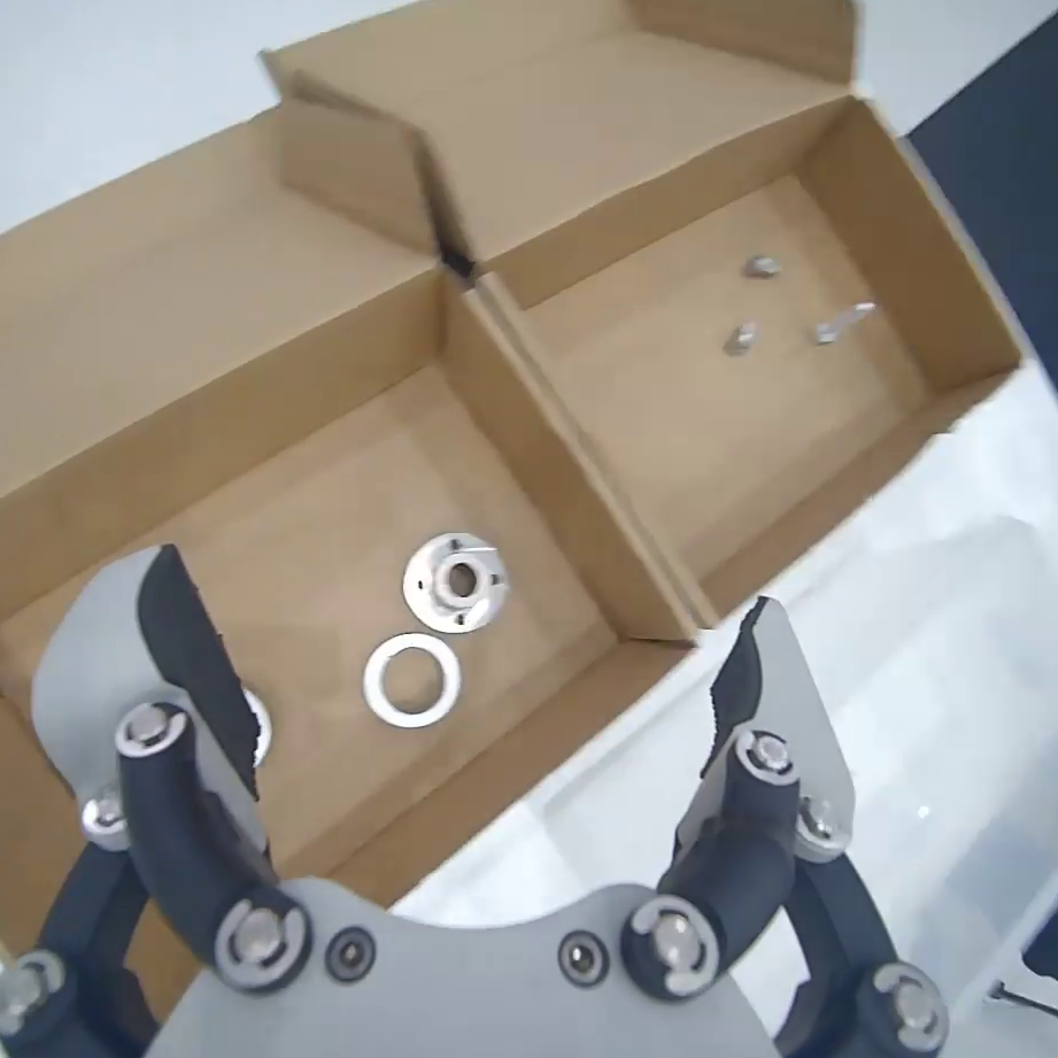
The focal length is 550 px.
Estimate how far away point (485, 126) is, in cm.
33.6
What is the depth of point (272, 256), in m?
0.296
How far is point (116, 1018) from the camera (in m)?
0.068
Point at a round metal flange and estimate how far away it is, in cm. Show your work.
Position in the image: (457, 584)
Edge pixels: (438, 537), (470, 630)
Size in the image = √((470 − 438)² + (630 − 537)²) = 98 px
Physical size ≈ 5.5 cm
Depth = focal length × physical size / size in the image = 550 × 5.5 / 98 = 30.9 cm
